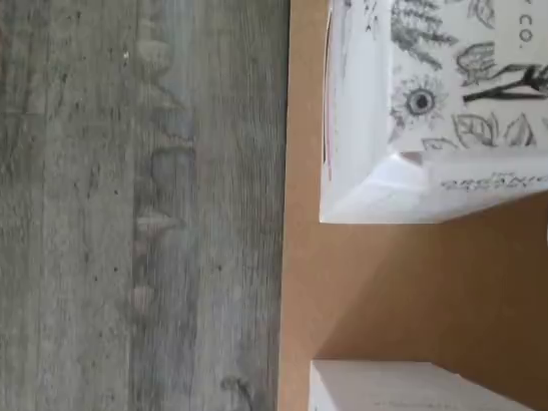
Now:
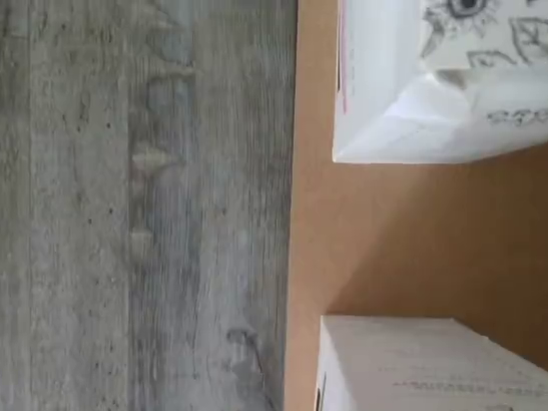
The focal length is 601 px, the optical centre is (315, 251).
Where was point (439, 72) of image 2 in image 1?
[402, 153]
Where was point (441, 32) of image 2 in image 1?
[402, 125]
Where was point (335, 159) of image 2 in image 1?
[321, 220]
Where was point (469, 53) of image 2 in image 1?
[423, 140]
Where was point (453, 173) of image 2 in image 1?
[425, 232]
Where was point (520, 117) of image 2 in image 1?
[466, 185]
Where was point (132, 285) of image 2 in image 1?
[134, 337]
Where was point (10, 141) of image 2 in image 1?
[25, 207]
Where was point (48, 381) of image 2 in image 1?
out of view
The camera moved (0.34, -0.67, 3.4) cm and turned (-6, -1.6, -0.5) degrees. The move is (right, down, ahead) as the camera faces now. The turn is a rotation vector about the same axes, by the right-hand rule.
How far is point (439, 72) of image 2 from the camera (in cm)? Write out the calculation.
Match in image 1: (402, 153)
Lens distortion: small
Corrected for the turn = (402, 153) rotated by (6, 1.6, 0.5) degrees = (423, 87)
Disparity in x = 423 - 439 = -16 px
Pixels from centre = 423 - 315 = 108 px
Depth = (focal length * move right - pixels from centre * move ahead) / disparity = (601 * 0.34 - 108 * 3.4) / (-16) = (204.34 - 367.2) / (-16) = -162.86 / (-16) = 10.2 cm
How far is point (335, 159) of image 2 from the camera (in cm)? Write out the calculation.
Match in image 1: (321, 220)
Lens distortion: small
Corrected for the turn = (321, 220) rotated by (6, 1.6, 0.5) degrees = (339, 156)
Disparity in x = 339 - 335 = 4 px, too small to triangulate
Depth ≈ 28.5 cm
